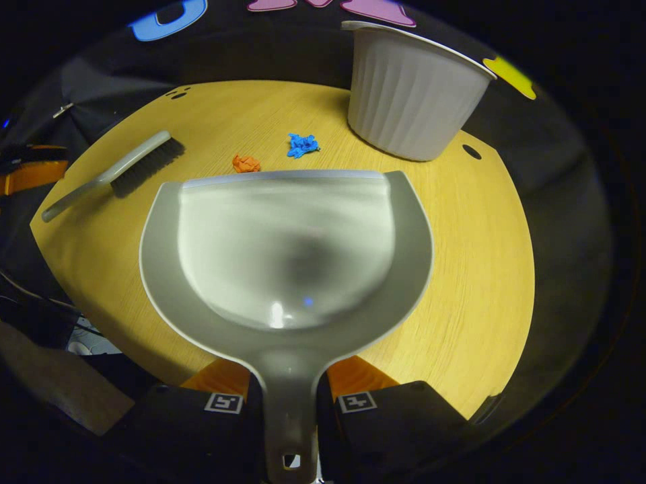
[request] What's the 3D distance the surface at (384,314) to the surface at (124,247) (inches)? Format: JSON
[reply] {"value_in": 13.5}
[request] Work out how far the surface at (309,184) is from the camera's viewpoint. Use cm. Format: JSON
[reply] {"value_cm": 17.0}
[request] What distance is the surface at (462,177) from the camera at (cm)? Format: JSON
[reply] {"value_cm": 33.9}
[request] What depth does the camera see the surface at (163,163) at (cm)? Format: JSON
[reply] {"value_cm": 28.3}
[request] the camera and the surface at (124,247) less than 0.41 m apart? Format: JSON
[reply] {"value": true}
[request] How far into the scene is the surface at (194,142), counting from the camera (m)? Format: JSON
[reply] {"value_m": 0.317}
